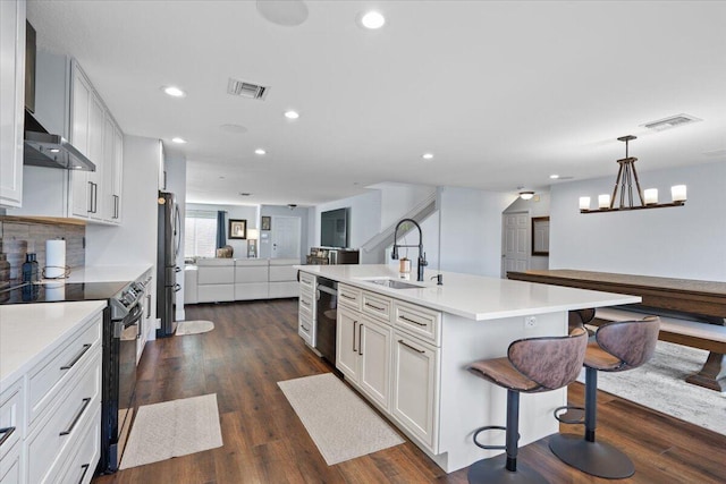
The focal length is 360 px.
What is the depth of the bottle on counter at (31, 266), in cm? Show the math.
Edge pixels: (30, 252), (30, 283)
Actual size ≈ 20.6 cm
Size in the image = 283 - 252 = 31 px
Depth = focal length × actual size / size in the image = 360 × 20.6 / 31 = 239.2 cm
